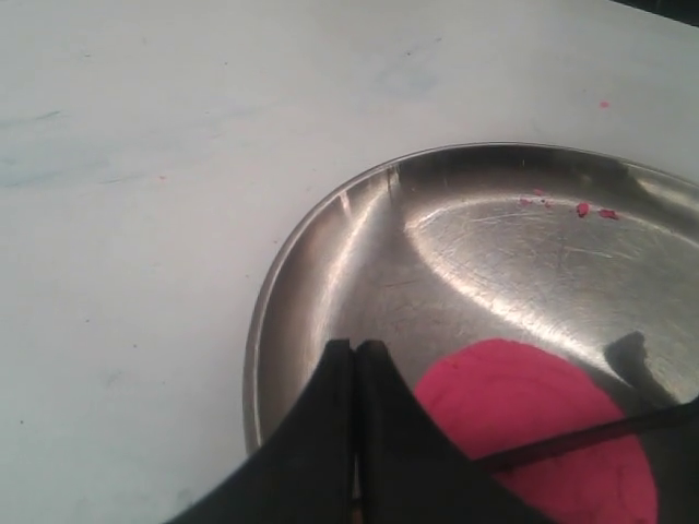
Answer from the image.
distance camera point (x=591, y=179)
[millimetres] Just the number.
261

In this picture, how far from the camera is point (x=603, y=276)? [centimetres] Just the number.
22.4

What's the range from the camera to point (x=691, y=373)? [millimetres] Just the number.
192

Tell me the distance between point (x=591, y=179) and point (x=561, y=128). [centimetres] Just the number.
7.4

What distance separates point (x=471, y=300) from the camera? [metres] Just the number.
0.205

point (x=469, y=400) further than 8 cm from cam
Yes.

